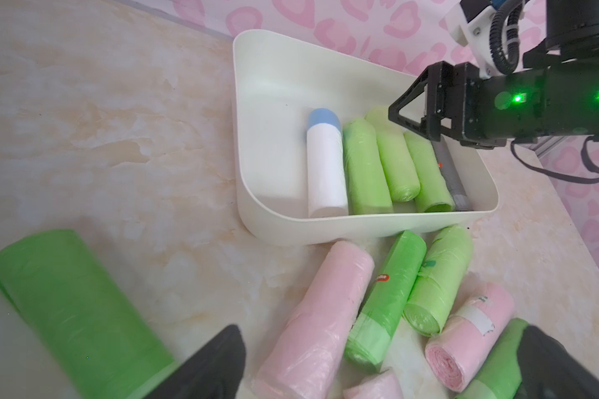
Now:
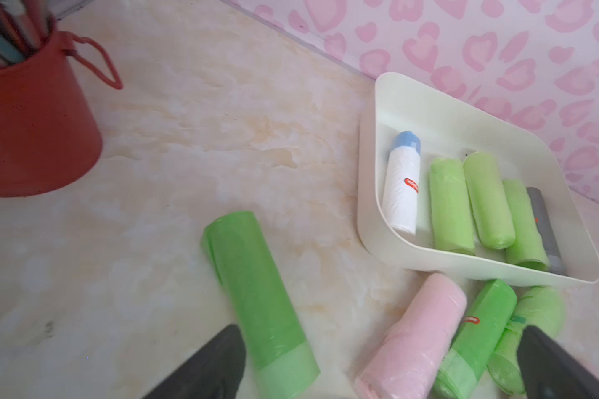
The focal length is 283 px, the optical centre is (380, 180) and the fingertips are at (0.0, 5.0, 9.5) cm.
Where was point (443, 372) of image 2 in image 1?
[352, 340]
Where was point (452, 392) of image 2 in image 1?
[365, 357]
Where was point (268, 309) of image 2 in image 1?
[105, 343]
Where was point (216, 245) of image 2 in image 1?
[10, 284]
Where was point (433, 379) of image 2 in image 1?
[341, 352]
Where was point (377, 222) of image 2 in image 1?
[252, 204]
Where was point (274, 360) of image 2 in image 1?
out of view
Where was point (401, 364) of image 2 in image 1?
[300, 349]
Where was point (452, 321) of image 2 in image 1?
[358, 286]
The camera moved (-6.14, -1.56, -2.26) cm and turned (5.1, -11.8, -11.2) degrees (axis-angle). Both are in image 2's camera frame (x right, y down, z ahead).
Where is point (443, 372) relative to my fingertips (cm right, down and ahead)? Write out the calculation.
Same point in image 1: (352, 340)
Lens distortion: small
Corrected for the turn = (352, 340) rotated by (-5.1, 11.8, 11.2) degrees = (376, 370)
Disparity in x = 376 - 443 = -67 px
Pixels from centre = 376 - 380 = -4 px
Depth = (focal length · move right - pixels from centre · move ahead) / disparity = (283 · (-6.14) - (-4) · (-2.26)) / (-67) = (-1737.62 - 9.04) / (-67) = -1746.66 / (-67) = 26.1 cm
Right of the camera ≈ 5.8 cm
Down from the camera ≈ 16.7 cm
Offset = (right, down, depth) - fingertips = (5.8, 16.7, 26.1) - (0.0, 5.0, 9.5) = (5.8, 11.7, 16.6) cm
If I closed now, would that point be between the fingertips? no
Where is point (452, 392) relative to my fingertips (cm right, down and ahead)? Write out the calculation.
Same point in image 1: (365, 357)
Lens distortion: small
Corrected for the turn = (365, 357) rotated by (-5.1, 11.8, 11.2) degrees = (385, 393)
Disparity in x = 385 - 452 = -67 px
Pixels from centre = 385 - 380 = 5 px
Depth = (focal length · move right - pixels from centre · move ahead) / disparity = (283 · (-6.14) - 5 · (-2.26)) / (-67) = (-1737.62 - (-11.3)) / (-67) = -1726.32 / (-67) = 25.8 cm
Right of the camera ≈ 6.6 cm
Down from the camera ≈ 18.2 cm
Offset = (right, down, depth) - fingertips = (6.6, 18.2, 25.8) - (0.0, 5.0, 9.5) = (6.6, 13.2, 16.3) cm
If I closed now, would that point be between the fingertips? no
